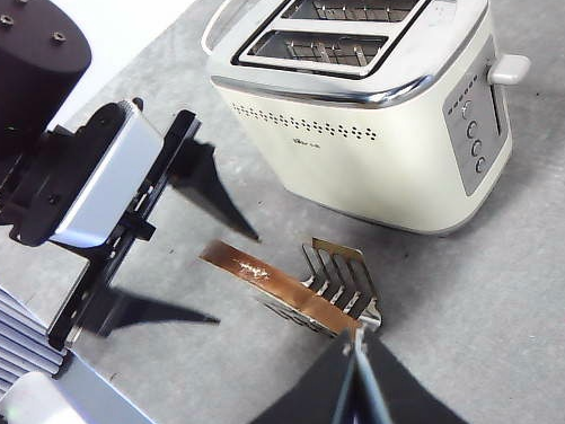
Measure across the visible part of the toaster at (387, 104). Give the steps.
Actual span ≈ 25.0 cm
Edges: (227, 104), (506, 104)
Span in pixels = 506 - 227 = 279 px
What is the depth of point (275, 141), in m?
0.478
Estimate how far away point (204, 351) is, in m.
0.504
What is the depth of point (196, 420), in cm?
46.1
